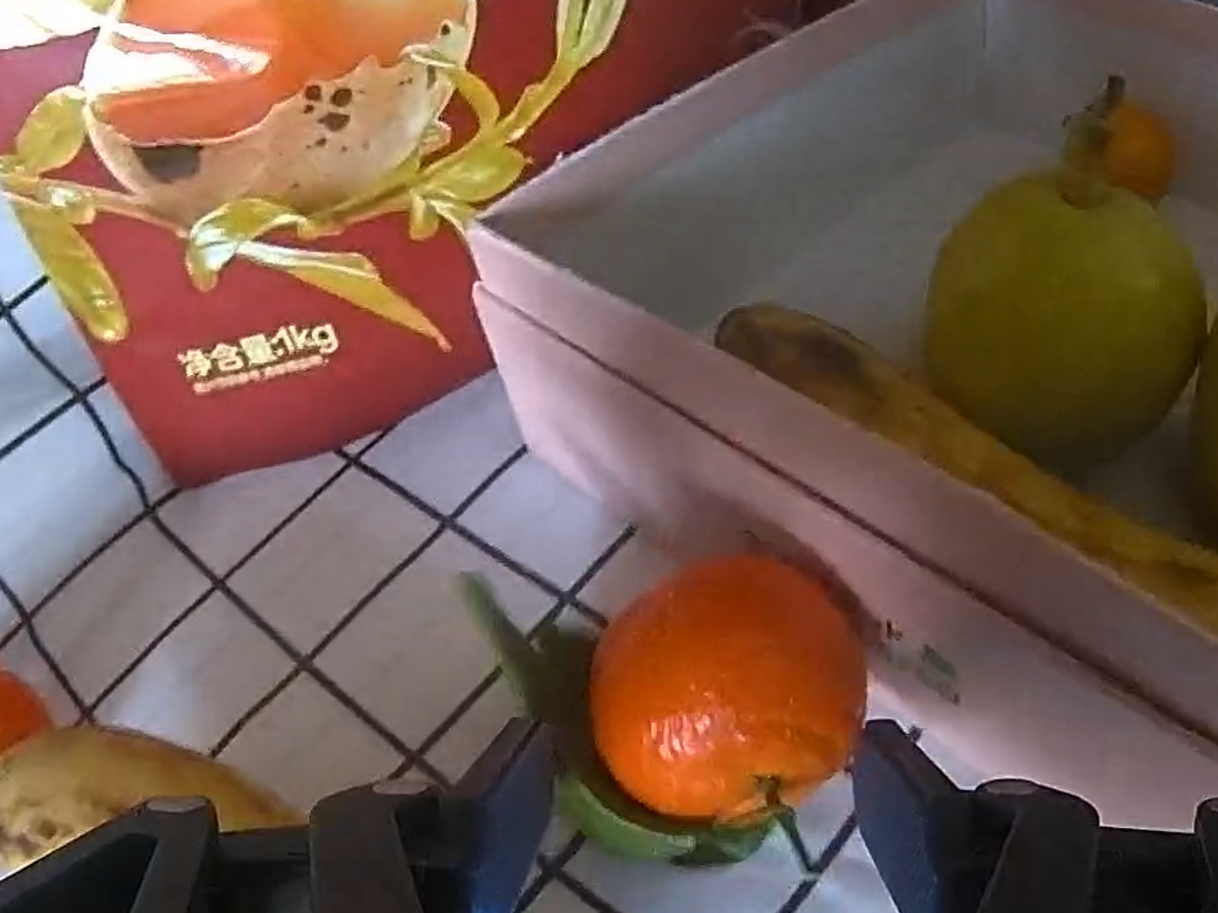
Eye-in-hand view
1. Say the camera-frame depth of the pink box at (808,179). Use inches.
I'd say 10.1 inches.
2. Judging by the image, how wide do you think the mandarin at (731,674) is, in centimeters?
The mandarin at (731,674): about 4.5 centimeters.
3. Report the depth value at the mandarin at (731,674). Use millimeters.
It's roughly 148 millimeters from the lens.
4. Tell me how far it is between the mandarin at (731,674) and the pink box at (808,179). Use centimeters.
It's about 15.4 centimeters.
